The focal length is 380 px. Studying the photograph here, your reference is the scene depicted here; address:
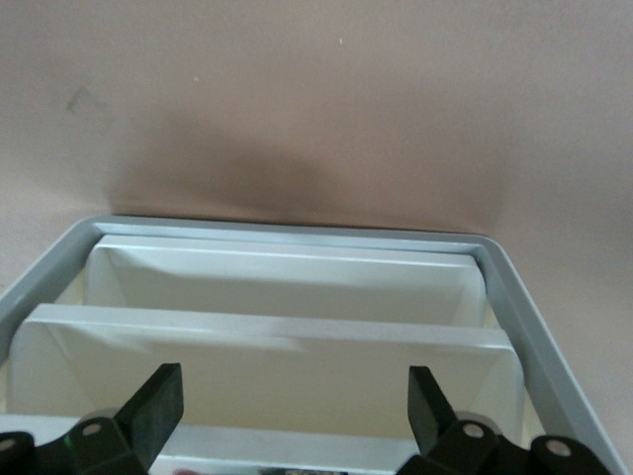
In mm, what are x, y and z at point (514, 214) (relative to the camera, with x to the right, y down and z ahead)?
(127, -18, 249)

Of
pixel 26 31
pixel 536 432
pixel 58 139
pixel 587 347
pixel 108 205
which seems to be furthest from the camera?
pixel 587 347

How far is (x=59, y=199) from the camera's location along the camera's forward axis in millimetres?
267

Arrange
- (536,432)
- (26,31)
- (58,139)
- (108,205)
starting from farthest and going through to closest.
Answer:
(108,205), (58,139), (26,31), (536,432)

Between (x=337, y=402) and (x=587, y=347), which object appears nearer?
(x=337, y=402)

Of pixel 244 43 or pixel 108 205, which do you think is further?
pixel 108 205

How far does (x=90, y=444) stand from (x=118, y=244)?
0.178 meters

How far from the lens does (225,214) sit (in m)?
0.266

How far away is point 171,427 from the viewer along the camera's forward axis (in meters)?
0.140

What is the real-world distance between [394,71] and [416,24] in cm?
2.4

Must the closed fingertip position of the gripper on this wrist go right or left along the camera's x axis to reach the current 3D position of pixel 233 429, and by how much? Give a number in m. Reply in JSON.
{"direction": "left", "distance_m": 0.024}

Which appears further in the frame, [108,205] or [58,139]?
[108,205]

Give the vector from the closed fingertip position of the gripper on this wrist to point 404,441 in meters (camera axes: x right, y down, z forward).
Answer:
(0.044, 0.017, -0.012)

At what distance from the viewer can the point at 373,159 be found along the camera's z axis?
0.233m

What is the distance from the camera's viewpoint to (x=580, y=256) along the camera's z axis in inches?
10.48

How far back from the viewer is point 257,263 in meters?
0.255

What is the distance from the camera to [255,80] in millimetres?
210

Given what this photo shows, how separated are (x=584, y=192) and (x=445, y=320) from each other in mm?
121

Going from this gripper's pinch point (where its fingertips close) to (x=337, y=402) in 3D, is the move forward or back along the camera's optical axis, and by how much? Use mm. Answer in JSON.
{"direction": "forward", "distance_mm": 58}

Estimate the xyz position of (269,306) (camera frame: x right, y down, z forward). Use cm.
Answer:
(-3.7, 4.7, 28.1)

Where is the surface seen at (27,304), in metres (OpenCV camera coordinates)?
(-0.155, 0.033, 0.201)

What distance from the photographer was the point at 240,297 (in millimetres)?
277

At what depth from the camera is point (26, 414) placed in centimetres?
19.8

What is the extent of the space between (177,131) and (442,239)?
0.594ft

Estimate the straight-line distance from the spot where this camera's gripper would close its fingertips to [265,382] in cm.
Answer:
5.7

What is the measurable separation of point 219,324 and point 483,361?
0.137 meters
